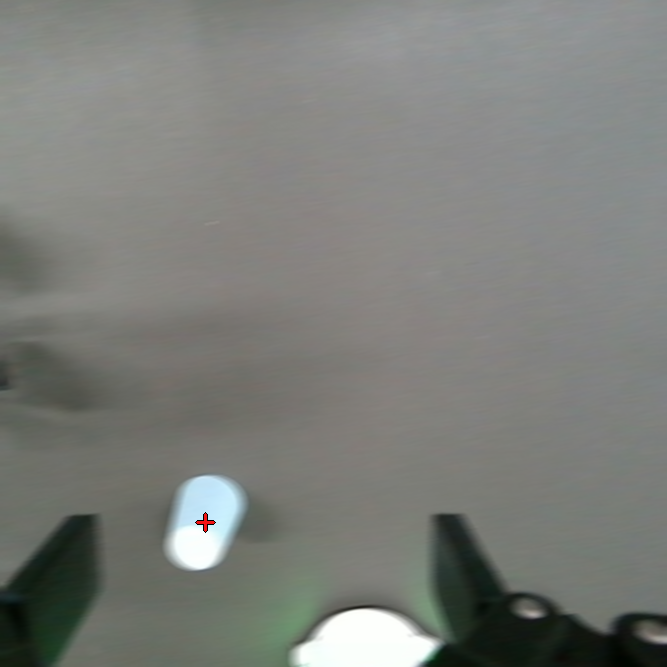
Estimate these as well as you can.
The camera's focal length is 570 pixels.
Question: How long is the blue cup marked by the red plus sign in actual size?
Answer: 111 mm

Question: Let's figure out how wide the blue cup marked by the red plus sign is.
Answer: 66 mm

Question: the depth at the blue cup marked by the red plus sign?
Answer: 585 mm

